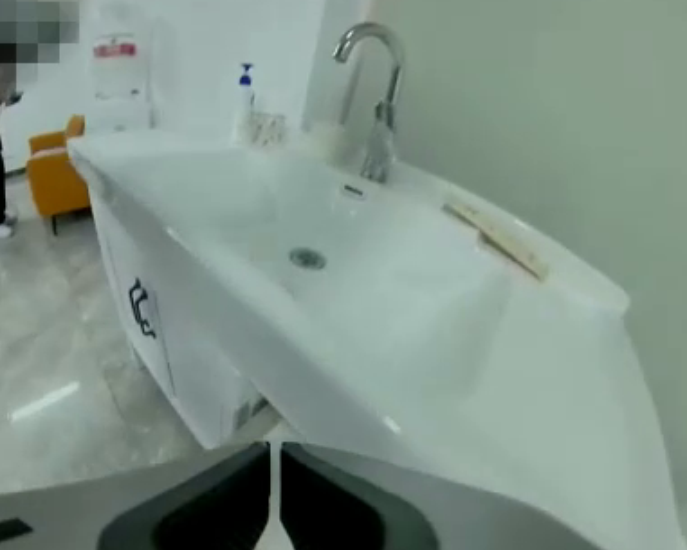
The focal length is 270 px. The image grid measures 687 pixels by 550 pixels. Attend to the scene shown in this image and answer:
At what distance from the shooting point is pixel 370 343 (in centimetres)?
36.0

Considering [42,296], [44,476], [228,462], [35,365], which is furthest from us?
[42,296]

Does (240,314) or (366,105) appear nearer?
(240,314)

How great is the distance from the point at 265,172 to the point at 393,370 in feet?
1.690

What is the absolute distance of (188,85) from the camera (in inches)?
34.04

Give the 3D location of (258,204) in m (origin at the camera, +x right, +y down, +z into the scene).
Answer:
(-0.190, -0.167, 0.607)

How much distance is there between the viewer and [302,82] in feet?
2.044

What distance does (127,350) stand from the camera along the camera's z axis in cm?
80.5

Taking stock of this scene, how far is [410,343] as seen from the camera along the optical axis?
0.372m

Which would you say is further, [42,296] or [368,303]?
[42,296]

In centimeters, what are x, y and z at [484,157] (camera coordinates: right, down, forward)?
(32.8, -27.0, 60.7)

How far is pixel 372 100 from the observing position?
0.700 m

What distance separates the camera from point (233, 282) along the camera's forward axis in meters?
0.163

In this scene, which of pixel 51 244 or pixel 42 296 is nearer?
pixel 42 296

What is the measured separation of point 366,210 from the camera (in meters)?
0.510

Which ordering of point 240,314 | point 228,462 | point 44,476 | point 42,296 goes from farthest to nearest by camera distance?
point 42,296 → point 44,476 → point 240,314 → point 228,462

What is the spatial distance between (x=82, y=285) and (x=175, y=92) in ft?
3.395

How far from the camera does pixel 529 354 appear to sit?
0.235 metres

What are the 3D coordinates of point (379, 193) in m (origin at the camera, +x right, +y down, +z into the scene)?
(0.067, -0.147, 0.503)

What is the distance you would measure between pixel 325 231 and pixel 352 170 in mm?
141

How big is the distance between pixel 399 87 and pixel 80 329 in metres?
1.352

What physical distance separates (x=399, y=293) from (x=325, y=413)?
355 millimetres

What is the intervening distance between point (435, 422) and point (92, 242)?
1970mm
